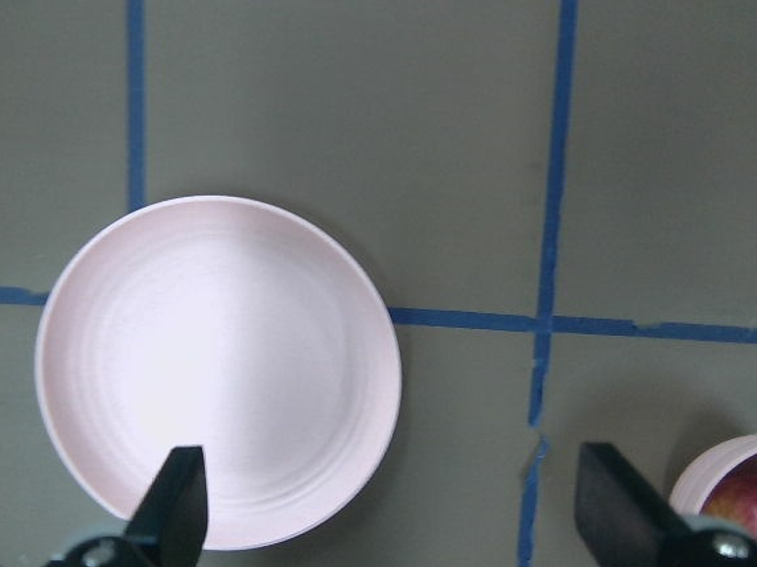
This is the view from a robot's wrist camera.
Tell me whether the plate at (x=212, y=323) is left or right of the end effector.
Left

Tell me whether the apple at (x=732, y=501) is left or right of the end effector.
Right

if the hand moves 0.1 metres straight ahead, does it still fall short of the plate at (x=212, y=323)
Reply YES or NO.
YES

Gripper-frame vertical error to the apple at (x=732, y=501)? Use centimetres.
Down 10.0 centimetres

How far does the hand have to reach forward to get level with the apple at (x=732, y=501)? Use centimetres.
16.8 centimetres

